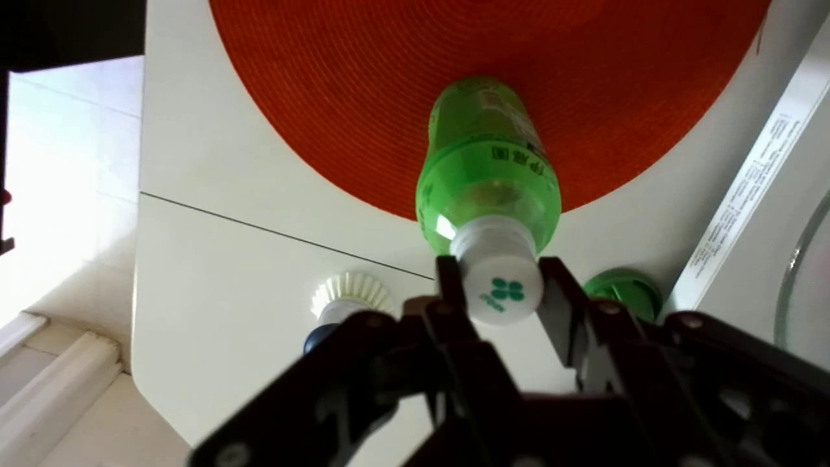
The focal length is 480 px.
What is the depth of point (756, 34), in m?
0.313
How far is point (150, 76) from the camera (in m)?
0.352
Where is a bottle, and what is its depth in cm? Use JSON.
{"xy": [488, 203], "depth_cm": 19.3}
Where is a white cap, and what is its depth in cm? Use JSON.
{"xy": [491, 245], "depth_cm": 16.7}
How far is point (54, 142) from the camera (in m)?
1.208
